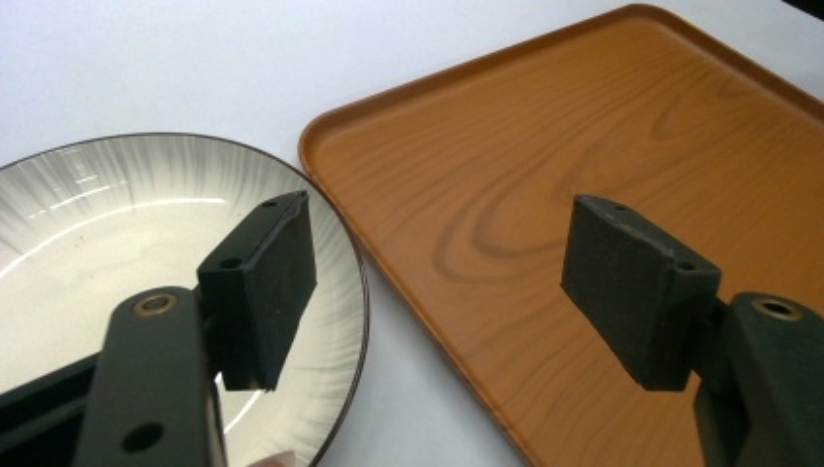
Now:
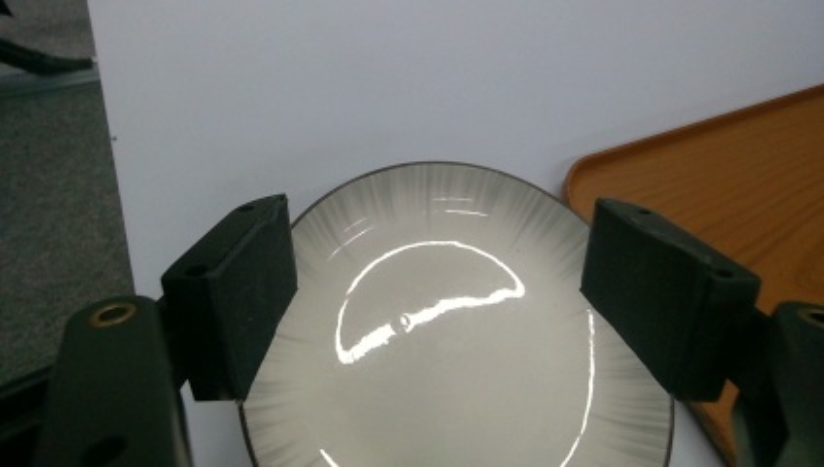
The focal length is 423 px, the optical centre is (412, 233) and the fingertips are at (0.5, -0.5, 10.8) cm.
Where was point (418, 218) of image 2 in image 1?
[118, 196]
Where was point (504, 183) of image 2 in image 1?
[206, 147]
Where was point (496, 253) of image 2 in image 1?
[215, 221]
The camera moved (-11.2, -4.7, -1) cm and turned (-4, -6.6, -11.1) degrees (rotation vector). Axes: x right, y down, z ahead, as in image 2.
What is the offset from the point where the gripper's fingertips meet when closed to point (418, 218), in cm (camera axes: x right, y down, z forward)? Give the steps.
Same point in image 1: (118, 196)
Lens distortion: small
Corrected for the turn = (118, 196) rotated by (4, 6.6, 11.1) degrees = (196, 121)
Shift in x = 196 - 418 = -222 px
Pixels from centre = 196 - 412 = -216 px
Depth = (focal length * move right - pixels from centre * move ahead) / shift = (423 * (-11.2) - (-216) * (-1)) / (-222) = (-4737.6 - 216) / (-222) = -4953.6 / (-222) = 22.3 cm
Right of the camera = (x - centre x) * depth / focal length = (418 - 412) * 22.3 / 423 = 0.3 cm
Down from the camera = (y - centre y) * depth / focal length = (218 - 233) * 22.3 / 423 = -0.8 cm
From the fingertips = (right, down, depth) - fingertips = (0.3, -0.8, 22.3) - (0.5, -0.5, 10.8) = (-0.2, -0.3, 11.5) cm
Would closing now pinch that exact spot? no
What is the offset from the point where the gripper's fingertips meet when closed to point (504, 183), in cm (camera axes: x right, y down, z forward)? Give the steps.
Same point in image 1: (206, 147)
Lens distortion: small
Corrected for the turn = (206, 147) rotated by (4, 6.6, 11.1) degrees = (282, 88)
Shift in x = 282 - 504 = -222 px
Pixels from centre = 282 - 412 = -130 px
Depth = (focal length * move right - pixels from centre * move ahead) / shift = (423 * (-11.2) - (-130) * (-1)) / (-222) = (-4737.6 - 130) / (-222) = -4867.6 / (-222) = 21.9 cm
Right of the camera = (x - centre x) * depth / focal length = (504 - 412) * 21.9 / 423 = 4.8 cm
Down from the camera = (y - centre y) * depth / focal length = (183 - 233) * 21.9 / 423 = -2.6 cm
From the fingertips = (right, down, depth) - fingertips = (4.8, -2.6, 21.9) - (0.5, -0.5, 10.8) = (4.3, -2.1, 11.1) cm
Would closing now pinch that exact spot? no
